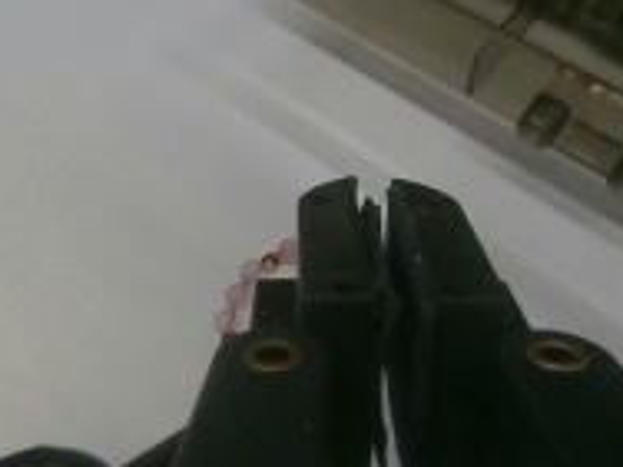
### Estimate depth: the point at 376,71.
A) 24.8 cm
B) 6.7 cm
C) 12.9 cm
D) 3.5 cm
A)

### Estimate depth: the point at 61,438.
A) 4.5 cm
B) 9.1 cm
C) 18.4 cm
C)

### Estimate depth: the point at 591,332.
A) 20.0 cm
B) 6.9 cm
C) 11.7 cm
A)

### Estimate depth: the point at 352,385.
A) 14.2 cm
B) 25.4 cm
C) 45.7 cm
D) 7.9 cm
D)

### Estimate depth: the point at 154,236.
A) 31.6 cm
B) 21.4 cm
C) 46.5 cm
B)

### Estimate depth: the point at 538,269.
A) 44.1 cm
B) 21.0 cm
B)

